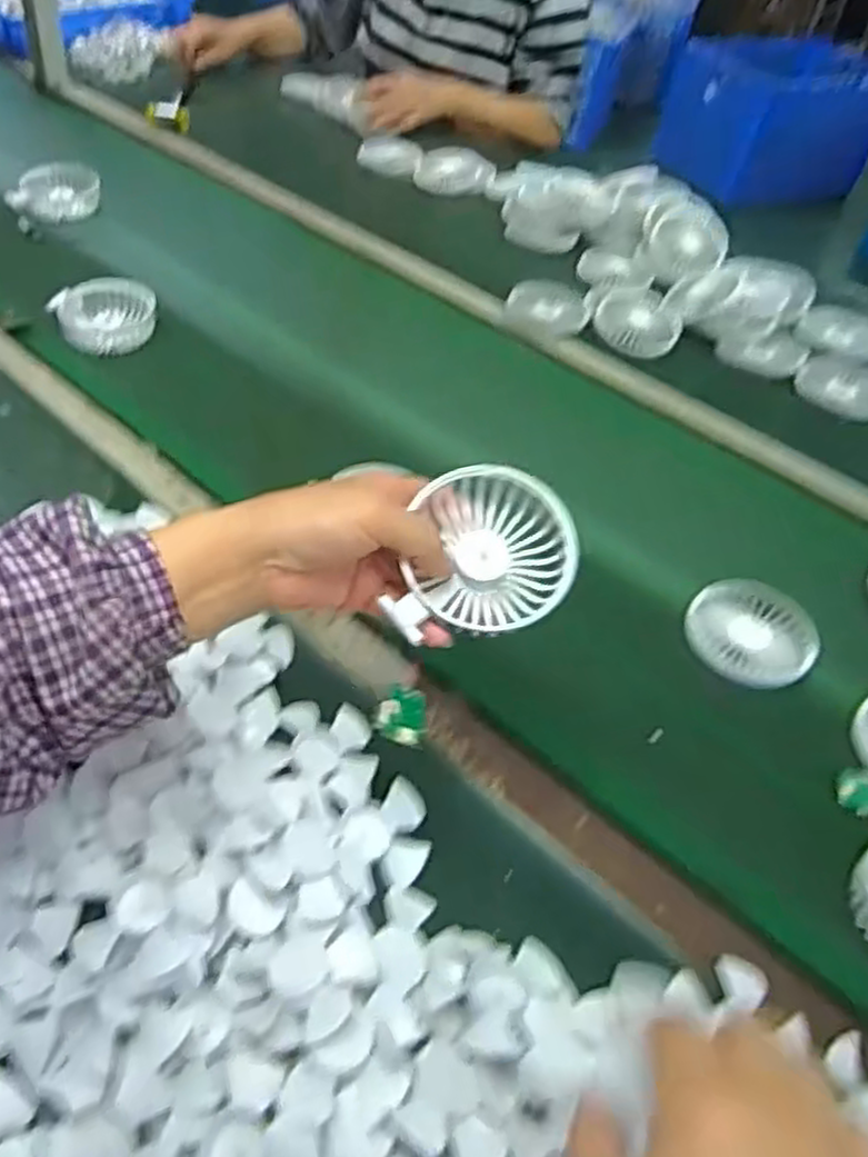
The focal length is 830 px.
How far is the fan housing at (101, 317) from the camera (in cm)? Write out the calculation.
Endpoints: (45, 308), (157, 308)
Real size ≈ 11.1 cm
Size in pixels = 157 − 45 = 112 px
Distance from the camera = focal length × real size ÷ size in pixels = 830 × 11.1 ÷ 112 = 82.3 cm
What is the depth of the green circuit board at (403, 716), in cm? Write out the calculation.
Endpoints: (401, 686), (401, 745)
Real size ≈ 2.9 cm
Size in pixels = 745 − 686 = 59 px
Distance from the camera = focal length × real size ÷ size in pixels = 830 × 2.9 ÷ 59 = 40.8 cm
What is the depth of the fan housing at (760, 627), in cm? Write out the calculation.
Endpoints: (683, 634), (819, 634)
Real size ≈ 9.9 cm
Size in pixels = 819 − 683 = 136 px
Distance from the camera = focal length × real size ÷ size in pixels = 830 × 9.9 ÷ 136 = 60.4 cm
